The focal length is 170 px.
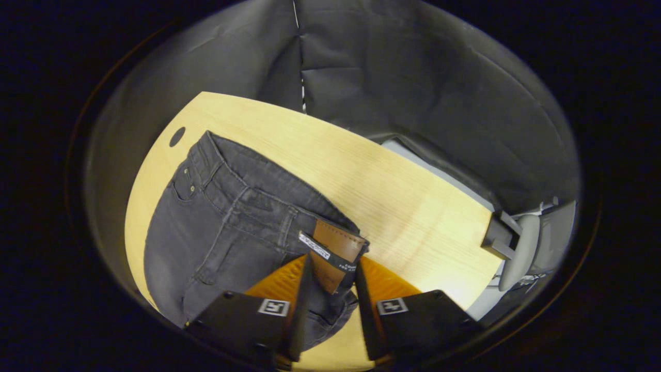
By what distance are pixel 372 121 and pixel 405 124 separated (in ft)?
0.64

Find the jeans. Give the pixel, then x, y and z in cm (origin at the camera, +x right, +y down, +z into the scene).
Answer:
[222,227], at (-12.7, 4.9, 15.9)

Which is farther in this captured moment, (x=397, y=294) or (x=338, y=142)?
(x=338, y=142)

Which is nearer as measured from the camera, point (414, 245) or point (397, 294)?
point (397, 294)

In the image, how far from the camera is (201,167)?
0.19 metres

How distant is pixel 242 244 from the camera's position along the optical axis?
152mm

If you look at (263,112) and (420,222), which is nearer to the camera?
(420,222)

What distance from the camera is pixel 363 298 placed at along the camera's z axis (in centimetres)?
8.0

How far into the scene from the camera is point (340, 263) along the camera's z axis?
115 mm

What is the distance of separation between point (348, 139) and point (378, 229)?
0.393ft

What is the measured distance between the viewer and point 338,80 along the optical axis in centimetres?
60.4

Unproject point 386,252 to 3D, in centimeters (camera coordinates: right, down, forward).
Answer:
(5.5, 7.2, 15.1)

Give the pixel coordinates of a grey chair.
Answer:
(521, 248)

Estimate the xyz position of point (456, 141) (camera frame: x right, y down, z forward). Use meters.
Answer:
(0.728, -0.322, 0.720)

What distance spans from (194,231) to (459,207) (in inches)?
13.32

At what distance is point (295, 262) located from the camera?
0.12m

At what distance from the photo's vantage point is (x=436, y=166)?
1045 millimetres

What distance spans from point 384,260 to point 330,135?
0.564ft

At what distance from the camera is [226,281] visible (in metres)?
0.13
